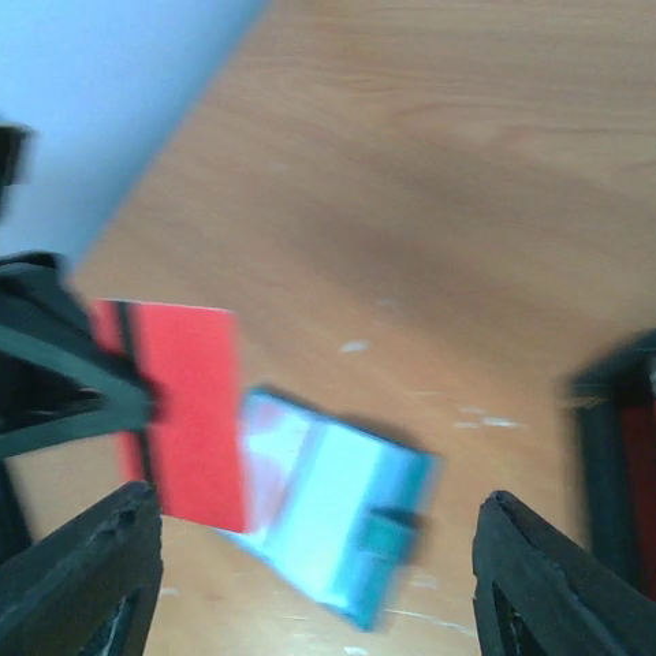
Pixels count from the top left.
How much distance separates the camera from the red credit card at (181, 347) (inches)? Just the number.
7.0
Work out how far left or right the red credit card at (181, 347) is from the claw. [inches] Just the number. Use signs: + is left.
+1.9
